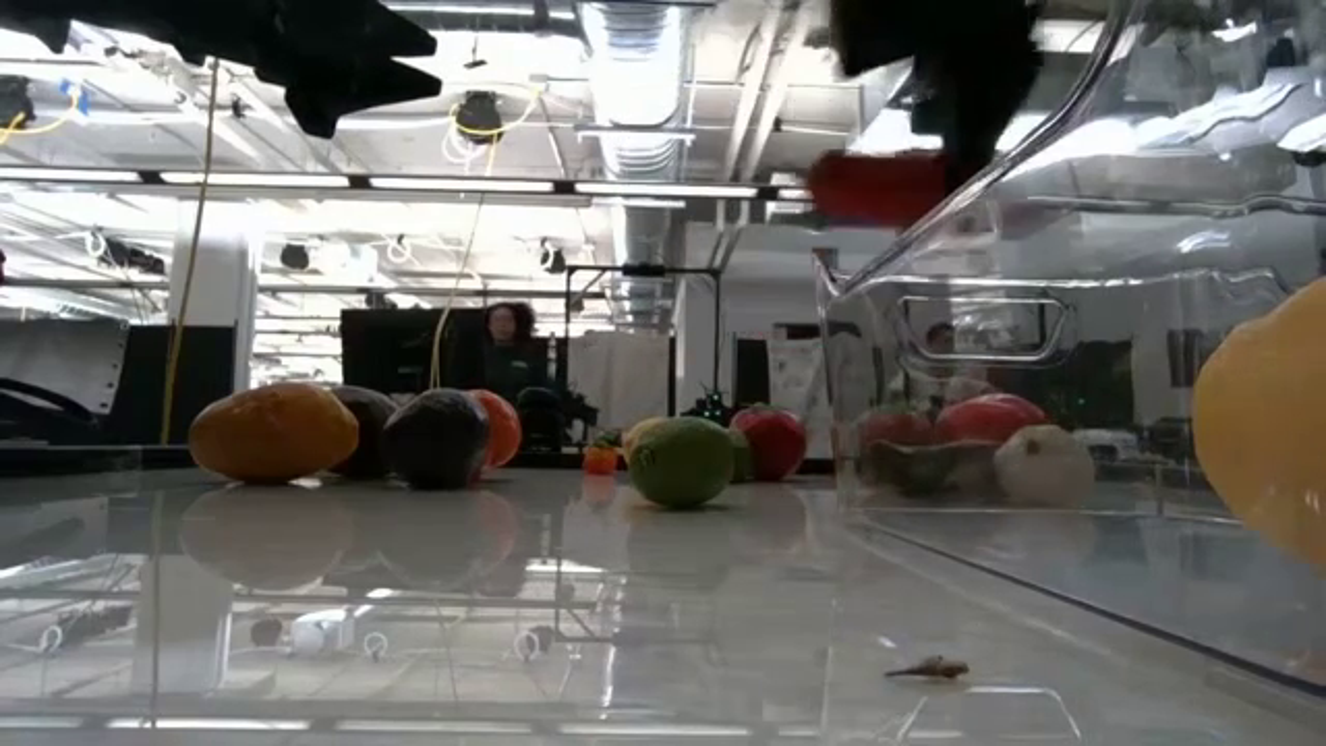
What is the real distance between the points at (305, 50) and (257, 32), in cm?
3.3
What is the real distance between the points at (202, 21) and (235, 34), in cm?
2.1
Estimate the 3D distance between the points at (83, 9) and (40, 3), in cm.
1.8
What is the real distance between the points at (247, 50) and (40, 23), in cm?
10.2
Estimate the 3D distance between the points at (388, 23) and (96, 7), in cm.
15.6
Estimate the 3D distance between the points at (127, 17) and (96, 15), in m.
0.02
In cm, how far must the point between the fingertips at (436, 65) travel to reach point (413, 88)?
2.8
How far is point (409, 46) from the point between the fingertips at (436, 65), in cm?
3.3
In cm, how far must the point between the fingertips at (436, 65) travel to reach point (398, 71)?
3.5
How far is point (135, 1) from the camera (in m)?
0.37
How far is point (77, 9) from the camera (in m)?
0.38
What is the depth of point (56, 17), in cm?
38.1
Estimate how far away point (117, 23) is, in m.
0.39
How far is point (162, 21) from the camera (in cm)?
37.6
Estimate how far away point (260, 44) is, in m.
0.39
